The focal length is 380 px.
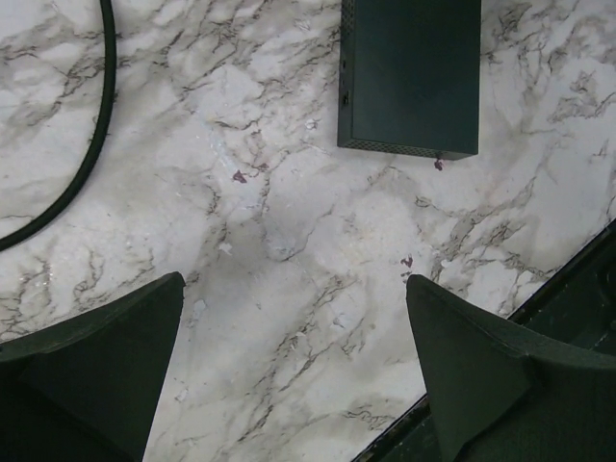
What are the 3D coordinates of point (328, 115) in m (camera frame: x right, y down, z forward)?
(0.012, -0.083, 0.263)

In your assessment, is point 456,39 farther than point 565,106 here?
No

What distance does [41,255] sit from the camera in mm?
210

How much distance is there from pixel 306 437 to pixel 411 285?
170mm

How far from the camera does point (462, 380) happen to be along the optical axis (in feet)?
0.314

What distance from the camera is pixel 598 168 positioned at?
1.123 feet

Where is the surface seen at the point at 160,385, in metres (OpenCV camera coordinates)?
(-0.051, 0.051, 0.126)

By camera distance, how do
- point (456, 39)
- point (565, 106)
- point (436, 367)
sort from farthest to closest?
1. point (565, 106)
2. point (456, 39)
3. point (436, 367)

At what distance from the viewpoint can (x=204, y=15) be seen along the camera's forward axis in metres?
0.237

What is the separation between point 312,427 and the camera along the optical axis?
259 millimetres

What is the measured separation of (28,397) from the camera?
0.068 meters

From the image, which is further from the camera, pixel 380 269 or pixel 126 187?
pixel 380 269

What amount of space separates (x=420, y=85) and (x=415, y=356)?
196 mm

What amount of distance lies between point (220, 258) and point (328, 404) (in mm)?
127

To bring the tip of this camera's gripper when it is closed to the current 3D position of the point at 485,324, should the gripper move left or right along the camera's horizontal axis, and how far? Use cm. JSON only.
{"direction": "right", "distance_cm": 5.0}

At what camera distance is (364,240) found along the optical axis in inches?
10.66

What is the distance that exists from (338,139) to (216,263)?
11.7cm

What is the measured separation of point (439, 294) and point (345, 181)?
0.159 metres

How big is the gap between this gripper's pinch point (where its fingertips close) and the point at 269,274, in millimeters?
103

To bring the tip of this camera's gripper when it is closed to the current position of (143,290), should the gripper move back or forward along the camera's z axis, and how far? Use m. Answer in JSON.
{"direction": "back", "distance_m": 0.025}

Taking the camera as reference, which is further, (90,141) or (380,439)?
(380,439)

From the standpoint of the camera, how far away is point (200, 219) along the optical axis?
0.236 m

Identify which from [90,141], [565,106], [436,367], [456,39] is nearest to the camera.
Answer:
[436,367]

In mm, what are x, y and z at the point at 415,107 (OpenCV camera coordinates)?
(70, -87, 254)

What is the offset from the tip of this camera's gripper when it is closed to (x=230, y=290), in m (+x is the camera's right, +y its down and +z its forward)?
(-0.045, 0.016, 0.093)

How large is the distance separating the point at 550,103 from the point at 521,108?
0.109 ft

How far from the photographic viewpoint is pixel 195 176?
0.236 meters
